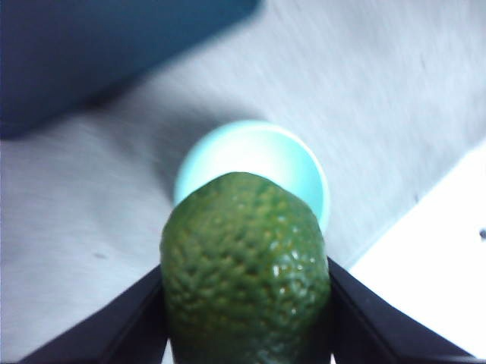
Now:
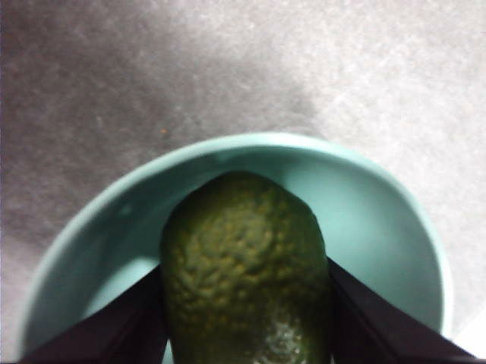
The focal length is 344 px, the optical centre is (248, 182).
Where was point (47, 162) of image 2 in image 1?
[175, 146]
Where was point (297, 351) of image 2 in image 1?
moved
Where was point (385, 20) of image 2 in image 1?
[314, 108]
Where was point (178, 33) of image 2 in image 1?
[232, 103]
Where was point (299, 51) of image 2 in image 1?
[279, 115]
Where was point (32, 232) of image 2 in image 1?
[164, 175]
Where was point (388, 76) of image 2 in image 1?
[316, 130]
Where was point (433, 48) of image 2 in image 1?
[335, 121]
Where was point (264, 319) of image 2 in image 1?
moved
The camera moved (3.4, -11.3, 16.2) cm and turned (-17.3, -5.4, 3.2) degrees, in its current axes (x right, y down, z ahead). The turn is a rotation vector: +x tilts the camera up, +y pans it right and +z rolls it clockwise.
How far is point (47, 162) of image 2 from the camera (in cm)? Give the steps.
Match in image 1: (175, 146)
Lens distortion: small
Without the rotation = (175, 146) rotated by (17.3, 5.4, -3.2) degrees = (199, 39)
Shift in x = 199 - 47 = 152 px
Pixels from centre = 199 - 248 = -49 px
Depth = (focal length · move right - pixels from centre · move ahead) / shift = (344 · 3.4 - (-49) · 16.2) / 152 = (1169.6 - (-793.8)) / 152 = 1963.4 / 152 = 12.9 cm
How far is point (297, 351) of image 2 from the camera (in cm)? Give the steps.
Match in image 1: it moved, so can't triangulate
Depth ≈ 8.5 cm
